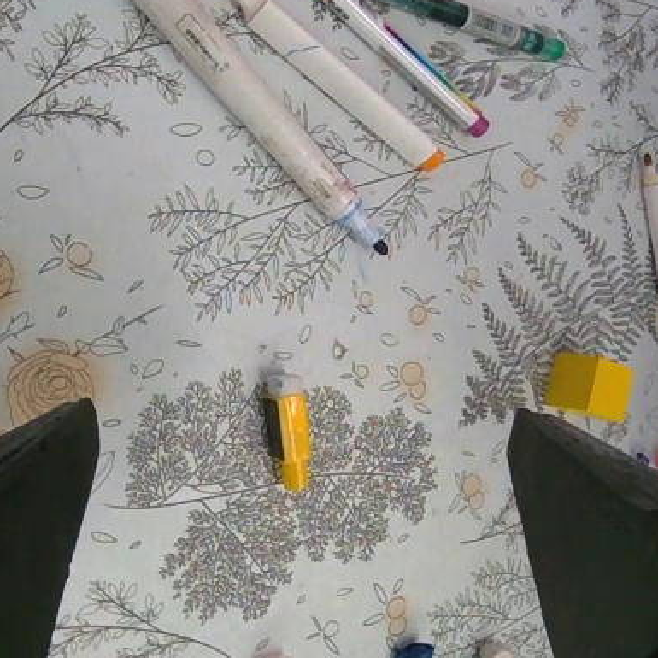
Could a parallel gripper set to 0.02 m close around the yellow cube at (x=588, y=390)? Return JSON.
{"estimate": false}
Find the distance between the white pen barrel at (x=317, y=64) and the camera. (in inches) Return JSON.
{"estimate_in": 10.5}
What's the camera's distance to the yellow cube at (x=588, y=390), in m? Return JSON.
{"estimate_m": 0.322}
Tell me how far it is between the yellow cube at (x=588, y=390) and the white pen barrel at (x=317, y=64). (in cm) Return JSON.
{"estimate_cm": 18.0}
